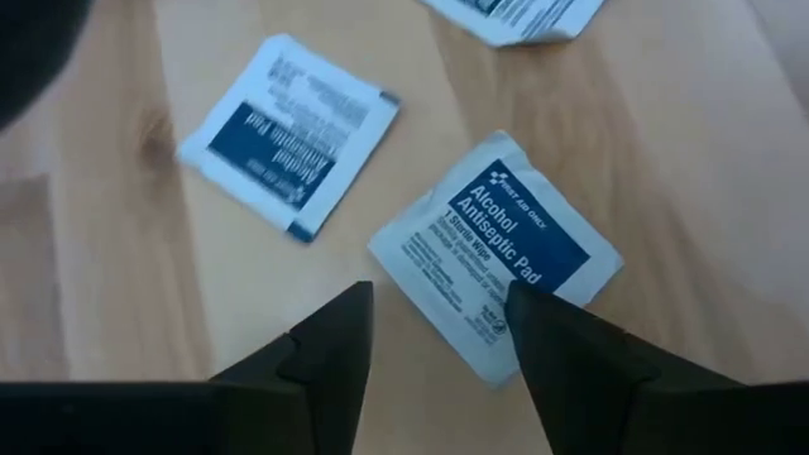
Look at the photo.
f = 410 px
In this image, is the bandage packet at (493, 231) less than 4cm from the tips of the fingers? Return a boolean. True
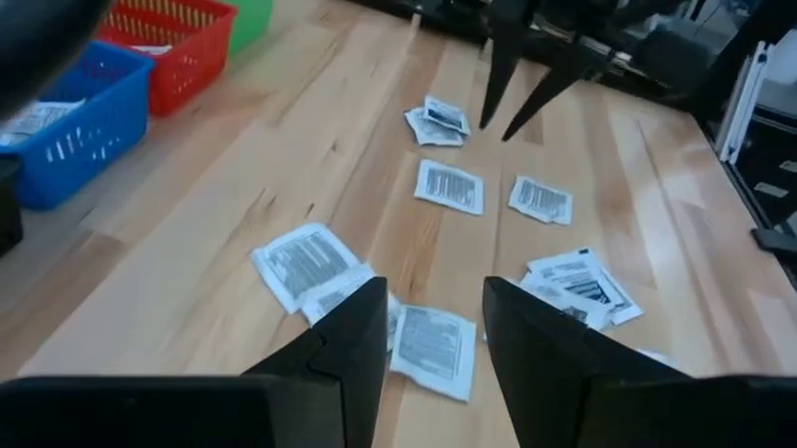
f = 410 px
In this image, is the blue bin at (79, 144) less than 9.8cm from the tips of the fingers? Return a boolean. False
